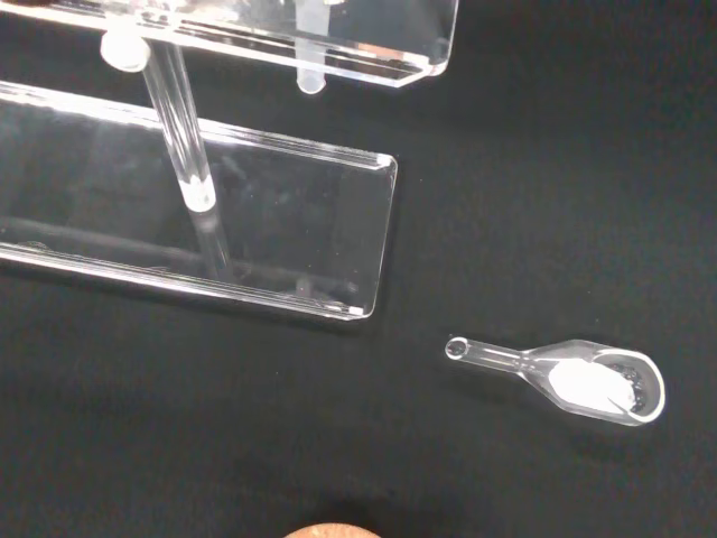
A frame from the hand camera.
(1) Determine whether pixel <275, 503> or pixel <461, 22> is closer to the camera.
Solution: Pixel <275, 503>
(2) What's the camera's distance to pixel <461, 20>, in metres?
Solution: 0.429 meters
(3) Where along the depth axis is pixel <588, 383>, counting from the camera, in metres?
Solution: 0.339 meters
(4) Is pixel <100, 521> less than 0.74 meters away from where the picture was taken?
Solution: Yep
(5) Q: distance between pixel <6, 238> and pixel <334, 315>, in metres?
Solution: 0.168 meters
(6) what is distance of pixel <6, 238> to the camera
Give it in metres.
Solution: 0.345 meters
